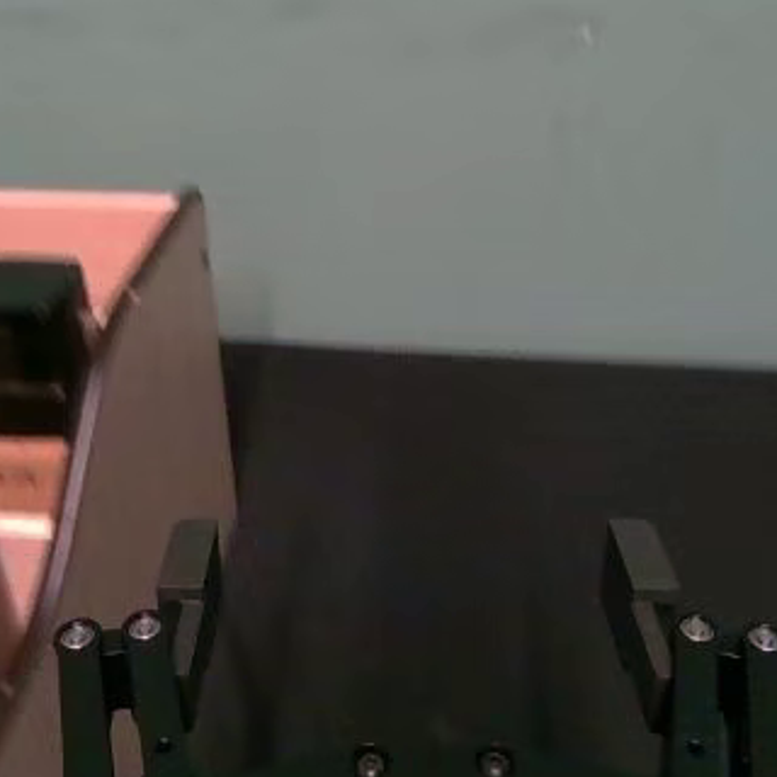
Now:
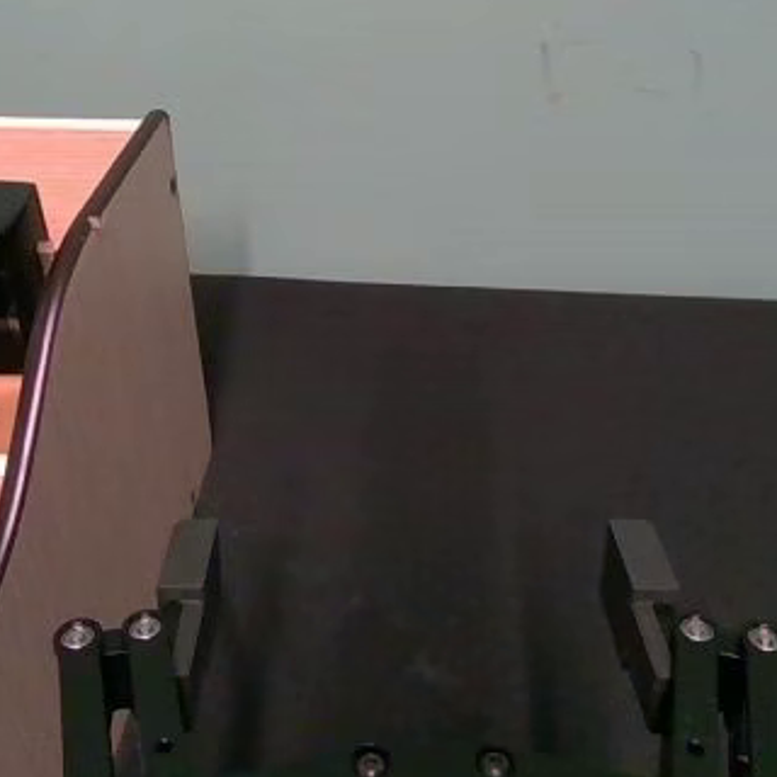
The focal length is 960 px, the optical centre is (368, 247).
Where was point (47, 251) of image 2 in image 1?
[87, 319]
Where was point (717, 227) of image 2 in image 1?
[727, 297]
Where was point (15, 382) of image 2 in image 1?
[58, 445]
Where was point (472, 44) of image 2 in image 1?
[488, 122]
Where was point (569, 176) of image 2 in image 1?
[583, 247]
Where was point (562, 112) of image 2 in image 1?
[575, 186]
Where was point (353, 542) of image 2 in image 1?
[372, 605]
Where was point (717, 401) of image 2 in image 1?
[728, 469]
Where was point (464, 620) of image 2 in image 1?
[481, 683]
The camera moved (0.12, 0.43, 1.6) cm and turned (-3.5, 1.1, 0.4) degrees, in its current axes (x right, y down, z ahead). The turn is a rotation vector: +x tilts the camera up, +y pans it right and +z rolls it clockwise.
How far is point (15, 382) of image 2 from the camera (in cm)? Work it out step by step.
Match in image 1: (58, 445)
Lens distortion: small
Corrected for the turn = (58, 445) rotated by (3.5, -1.1, -0.4) degrees = (42, 388)
Shift in x = 42 - 15 = 27 px
Pixels from centre = 42 - 368 = -326 px
Depth = (focal length × move right - pixels from centre × move ahead) / shift = (960 × 0.12 - (-326) × 1.6) / 27 = (115.2 - (-521.6)) / 27 = 636.8 / 27 = 23.6 cm
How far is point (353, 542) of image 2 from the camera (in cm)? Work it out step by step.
Match in image 1: (372, 605)
Lens distortion: small
Corrected for the turn = (372, 605) rotated by (3.5, -1.1, -0.4) degrees = (356, 540)
Shift in x = 356 - 353 = 3 px, too small to triangulate
Depth by eye ≈ 31.9 cm
